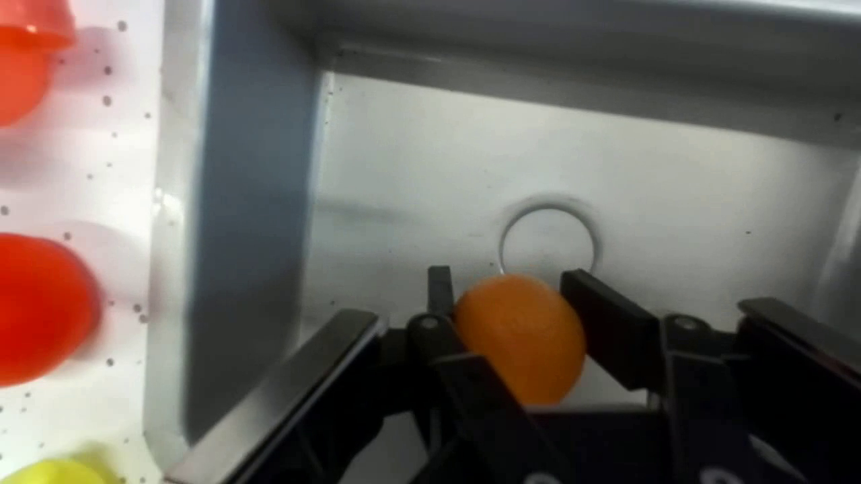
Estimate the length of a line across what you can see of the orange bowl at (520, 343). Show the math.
Actual size ≈ 3.8 cm
Opposite edges: (478, 283), (574, 384)
Size in pixels = √((574 − 478)² + (384 − 283)²) = 139 px
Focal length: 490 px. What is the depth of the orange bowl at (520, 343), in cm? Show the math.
Distance from the camera = focal length × actual size ÷ size in pixels = 490 × 3.8 ÷ 139 = 13.4 cm
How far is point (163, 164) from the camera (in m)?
0.155
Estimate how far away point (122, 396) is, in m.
0.174
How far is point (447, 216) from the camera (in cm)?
20.9
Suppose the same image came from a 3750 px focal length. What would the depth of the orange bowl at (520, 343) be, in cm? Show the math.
Distance from the camera = focal length × actual size ÷ size in pixels = 3750 × 3.8 ÷ 139 = 102.5 cm
